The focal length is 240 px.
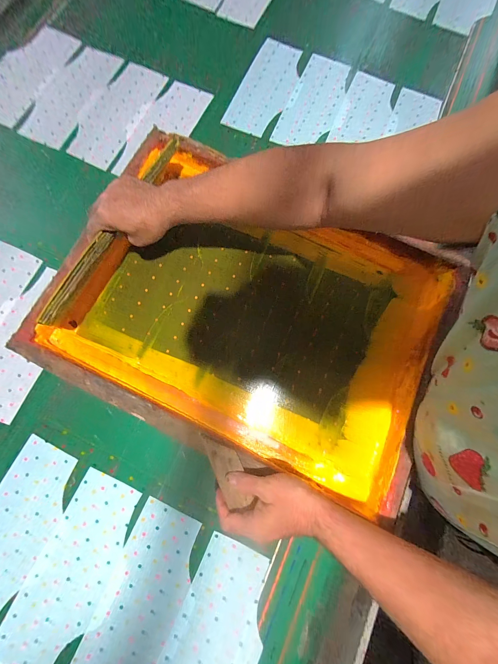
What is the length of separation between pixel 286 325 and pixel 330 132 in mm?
482

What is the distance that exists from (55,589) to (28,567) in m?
0.06

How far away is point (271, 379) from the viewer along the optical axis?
44.6 centimetres

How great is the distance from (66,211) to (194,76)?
2.151 ft

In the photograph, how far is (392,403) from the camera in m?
0.45

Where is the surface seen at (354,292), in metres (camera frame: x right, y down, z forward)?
(0.212, -0.077, 0.490)

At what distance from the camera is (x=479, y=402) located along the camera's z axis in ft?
0.85

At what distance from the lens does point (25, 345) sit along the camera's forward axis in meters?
0.40

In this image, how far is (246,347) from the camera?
1.491 feet

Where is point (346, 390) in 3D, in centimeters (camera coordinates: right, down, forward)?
(18.1, 11.1, 44.6)

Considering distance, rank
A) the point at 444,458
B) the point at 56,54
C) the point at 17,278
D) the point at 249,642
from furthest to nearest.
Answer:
1. the point at 56,54
2. the point at 17,278
3. the point at 249,642
4. the point at 444,458

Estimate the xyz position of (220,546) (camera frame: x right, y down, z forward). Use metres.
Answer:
(-0.047, 0.353, 0.389)

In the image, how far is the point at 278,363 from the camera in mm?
450

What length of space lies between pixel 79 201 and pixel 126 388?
1.367ft

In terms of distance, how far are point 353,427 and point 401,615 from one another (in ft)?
0.74

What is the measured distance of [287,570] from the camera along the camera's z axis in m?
0.38

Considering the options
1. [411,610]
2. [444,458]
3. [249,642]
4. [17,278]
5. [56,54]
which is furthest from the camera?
[56,54]

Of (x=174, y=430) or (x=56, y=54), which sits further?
(x=56, y=54)

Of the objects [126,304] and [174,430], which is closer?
[174,430]

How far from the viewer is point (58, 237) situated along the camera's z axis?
0.50m

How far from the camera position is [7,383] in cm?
44.1

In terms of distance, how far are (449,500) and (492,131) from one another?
16.18 inches
